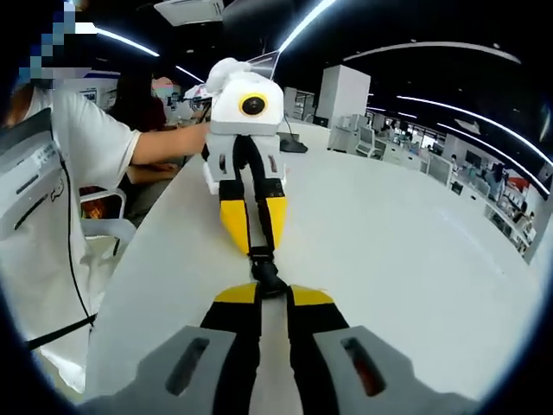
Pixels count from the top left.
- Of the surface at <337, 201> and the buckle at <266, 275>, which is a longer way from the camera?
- It's the surface at <337, 201>.
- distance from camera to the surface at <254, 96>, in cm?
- 14.8 cm, roughly.
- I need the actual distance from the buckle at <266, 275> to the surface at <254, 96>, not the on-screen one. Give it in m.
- It comes to 0.157 m.
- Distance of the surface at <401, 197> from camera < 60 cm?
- yes
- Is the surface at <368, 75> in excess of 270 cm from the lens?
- yes
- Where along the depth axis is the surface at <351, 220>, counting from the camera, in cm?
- Estimated at 24.8 cm.
